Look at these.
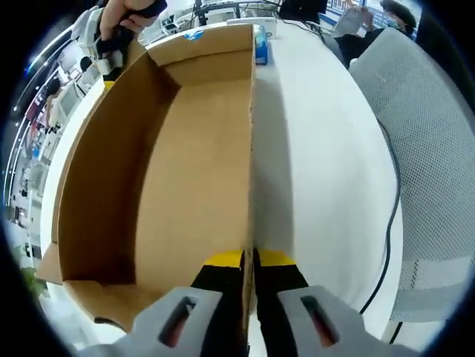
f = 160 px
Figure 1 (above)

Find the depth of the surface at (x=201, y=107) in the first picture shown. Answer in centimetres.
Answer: 18.4
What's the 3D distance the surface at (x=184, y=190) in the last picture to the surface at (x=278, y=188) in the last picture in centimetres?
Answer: 9.0
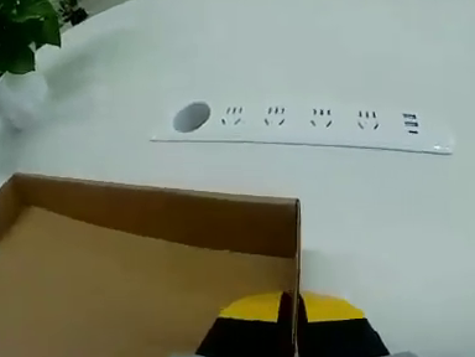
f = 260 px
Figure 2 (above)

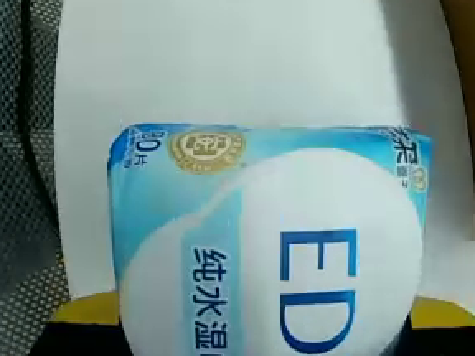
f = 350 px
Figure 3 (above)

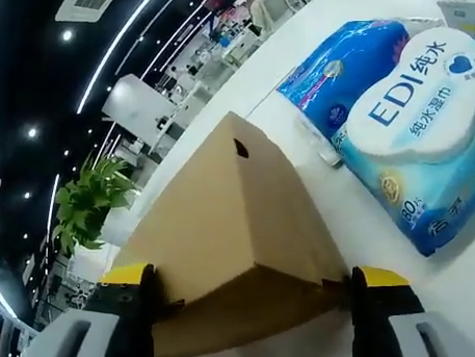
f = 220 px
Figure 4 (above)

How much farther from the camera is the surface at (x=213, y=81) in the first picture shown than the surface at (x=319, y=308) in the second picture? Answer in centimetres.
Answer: 11.0
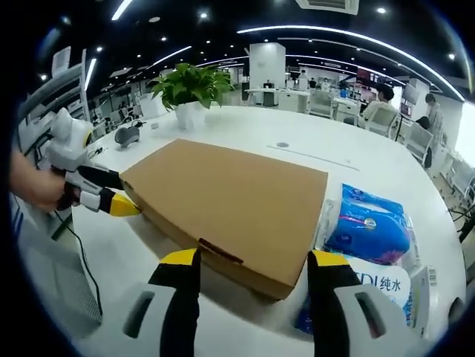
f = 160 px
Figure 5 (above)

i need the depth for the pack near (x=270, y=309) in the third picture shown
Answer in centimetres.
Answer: 7.4
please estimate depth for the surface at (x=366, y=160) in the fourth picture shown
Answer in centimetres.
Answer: 9.8
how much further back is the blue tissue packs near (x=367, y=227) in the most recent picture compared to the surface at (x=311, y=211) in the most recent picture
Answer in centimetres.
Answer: 2.1
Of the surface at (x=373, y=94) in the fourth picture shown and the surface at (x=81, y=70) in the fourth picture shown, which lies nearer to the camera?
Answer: surface at (x=373, y=94) in the fourth picture shown
